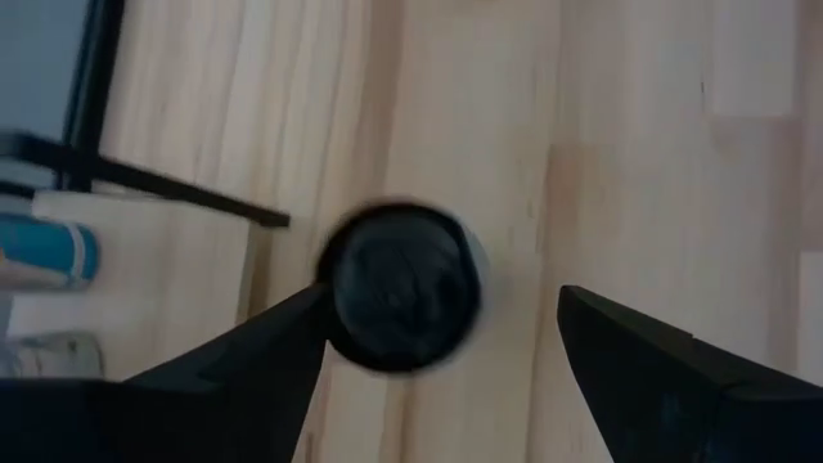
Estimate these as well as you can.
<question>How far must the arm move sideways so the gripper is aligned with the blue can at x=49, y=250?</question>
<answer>Left 24.5 cm</answer>
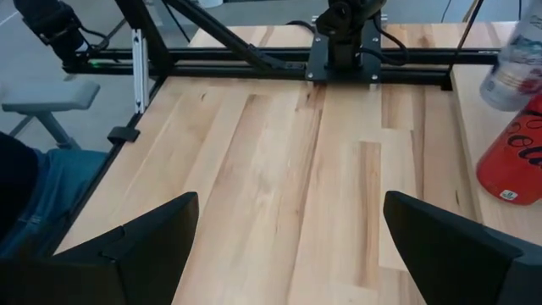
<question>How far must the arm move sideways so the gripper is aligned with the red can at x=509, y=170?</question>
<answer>Right 22.0 cm</answer>
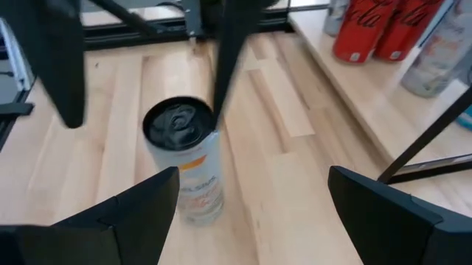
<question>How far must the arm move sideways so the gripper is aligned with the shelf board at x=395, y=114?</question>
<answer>Right 22.0 cm</answer>
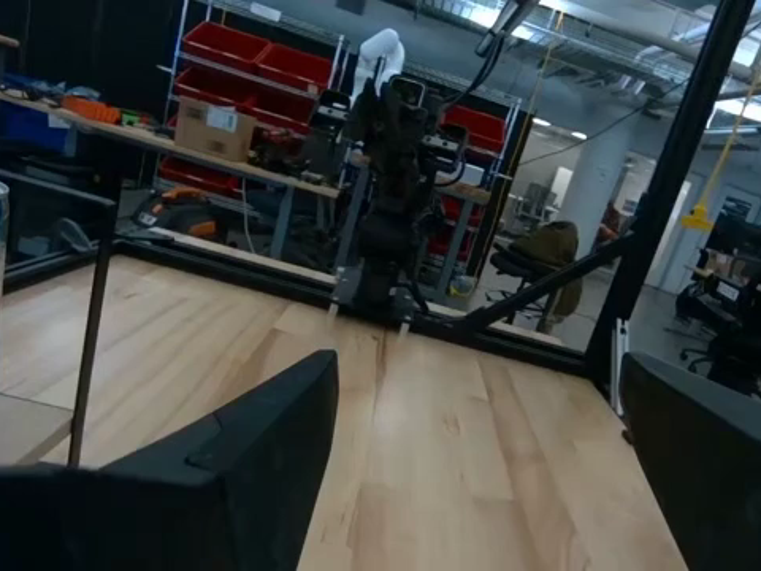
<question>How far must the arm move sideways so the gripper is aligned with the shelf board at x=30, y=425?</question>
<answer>Left 24.9 cm</answer>
